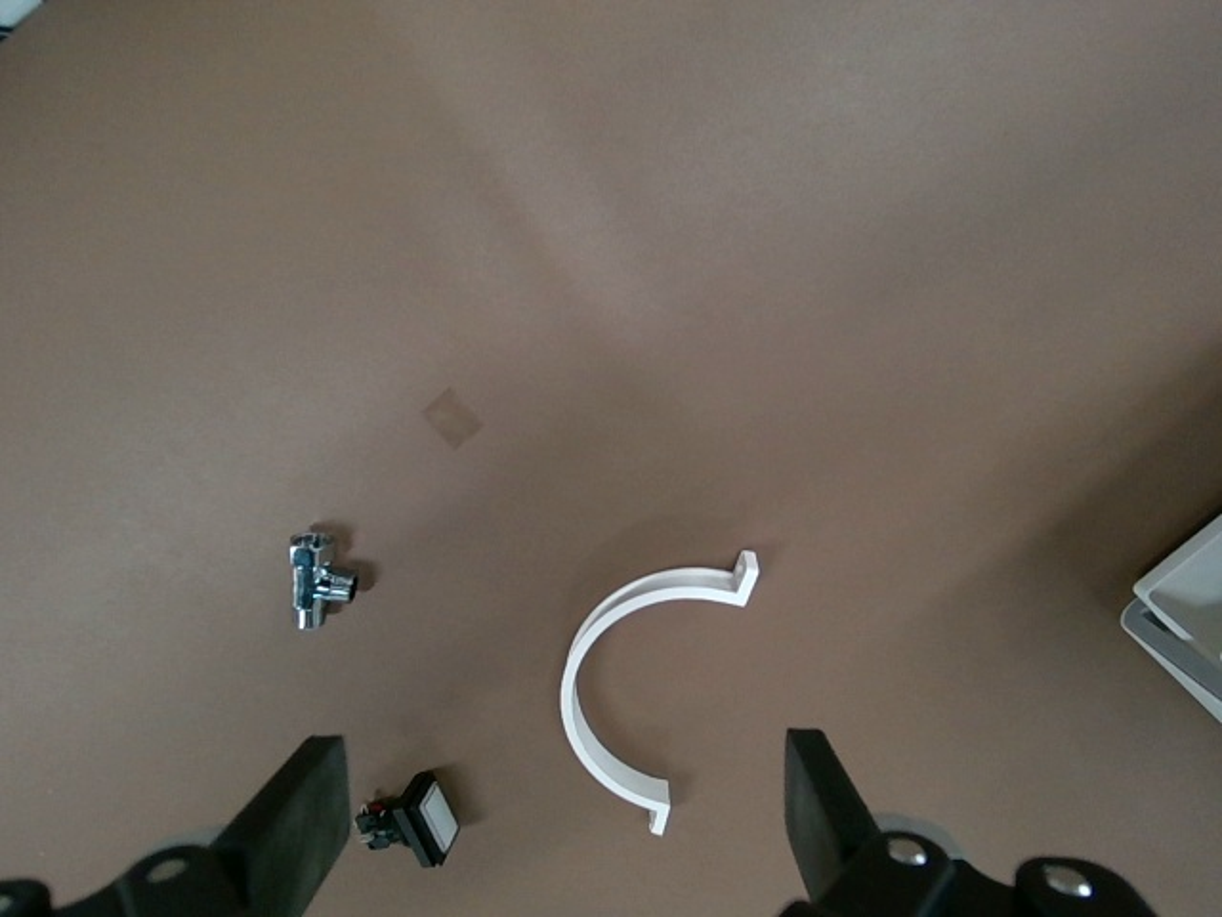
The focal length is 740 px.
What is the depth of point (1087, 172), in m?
0.383
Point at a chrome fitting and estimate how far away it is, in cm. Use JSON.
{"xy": [314, 579], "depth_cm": 43.9}
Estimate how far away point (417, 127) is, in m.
0.384
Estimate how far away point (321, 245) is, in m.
0.401
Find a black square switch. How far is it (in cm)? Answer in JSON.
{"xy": [417, 824], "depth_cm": 46.8}
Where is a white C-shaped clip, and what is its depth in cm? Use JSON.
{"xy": [571, 696], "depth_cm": 45.6}
